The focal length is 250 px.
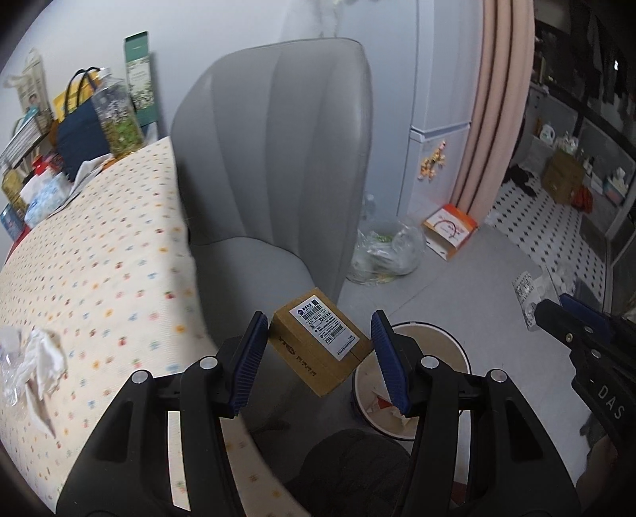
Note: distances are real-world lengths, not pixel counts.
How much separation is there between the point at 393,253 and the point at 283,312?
2.717 ft

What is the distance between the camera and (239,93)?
16.39 inches

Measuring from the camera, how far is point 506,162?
82.8 centimetres

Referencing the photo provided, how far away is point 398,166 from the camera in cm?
87.7

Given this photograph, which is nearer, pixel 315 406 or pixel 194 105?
pixel 194 105

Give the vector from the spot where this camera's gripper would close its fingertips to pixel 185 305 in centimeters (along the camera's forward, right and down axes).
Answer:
(4.2, -10.5, 0.6)

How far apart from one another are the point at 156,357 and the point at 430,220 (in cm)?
121.3

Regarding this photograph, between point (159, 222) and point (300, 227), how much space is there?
30.9 cm

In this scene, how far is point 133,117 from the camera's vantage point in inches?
14.36

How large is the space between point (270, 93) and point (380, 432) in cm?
66.3

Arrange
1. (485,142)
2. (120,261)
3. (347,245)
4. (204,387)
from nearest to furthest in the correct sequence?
(204,387)
(120,261)
(347,245)
(485,142)

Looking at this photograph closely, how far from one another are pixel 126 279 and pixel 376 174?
3.331ft

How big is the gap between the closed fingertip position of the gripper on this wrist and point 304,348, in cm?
2.6

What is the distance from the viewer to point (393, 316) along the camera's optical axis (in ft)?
3.013

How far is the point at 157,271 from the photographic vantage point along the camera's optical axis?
0.584 ft

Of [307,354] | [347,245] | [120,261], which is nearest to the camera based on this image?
[307,354]

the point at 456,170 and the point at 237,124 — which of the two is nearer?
the point at 237,124

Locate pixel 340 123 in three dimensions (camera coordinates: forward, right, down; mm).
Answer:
(303, 32, -180)

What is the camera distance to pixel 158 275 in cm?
17.6

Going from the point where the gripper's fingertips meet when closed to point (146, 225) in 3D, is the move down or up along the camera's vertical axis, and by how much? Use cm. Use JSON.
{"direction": "up", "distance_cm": 6.6}

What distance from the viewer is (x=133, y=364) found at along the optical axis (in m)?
0.122

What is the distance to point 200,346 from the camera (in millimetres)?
156

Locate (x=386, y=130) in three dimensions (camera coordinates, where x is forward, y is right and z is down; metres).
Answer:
(0.826, 0.264, -0.473)

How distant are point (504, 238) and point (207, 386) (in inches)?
62.70

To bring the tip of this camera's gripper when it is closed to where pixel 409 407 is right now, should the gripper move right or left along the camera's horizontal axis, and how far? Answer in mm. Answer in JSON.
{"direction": "right", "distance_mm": 28}

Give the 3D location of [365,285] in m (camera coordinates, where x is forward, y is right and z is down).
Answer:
(1.018, 0.204, 0.132)

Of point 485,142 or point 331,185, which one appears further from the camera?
point 485,142
